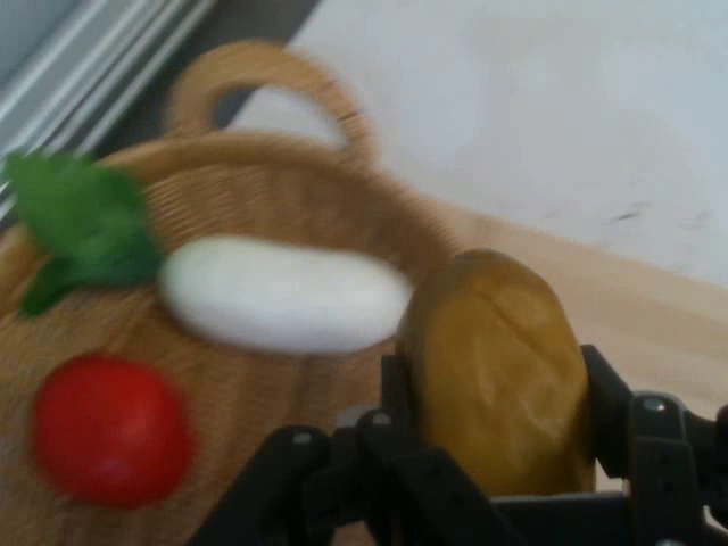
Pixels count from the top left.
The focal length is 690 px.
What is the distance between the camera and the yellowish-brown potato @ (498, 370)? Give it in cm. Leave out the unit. 15.4
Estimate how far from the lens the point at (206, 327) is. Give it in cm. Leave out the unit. 36.0
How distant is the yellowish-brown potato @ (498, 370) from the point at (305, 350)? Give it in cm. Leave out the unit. 21.6
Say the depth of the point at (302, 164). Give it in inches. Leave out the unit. 15.6
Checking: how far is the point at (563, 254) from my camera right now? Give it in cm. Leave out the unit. 40.7
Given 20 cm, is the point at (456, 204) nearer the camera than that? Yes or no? no
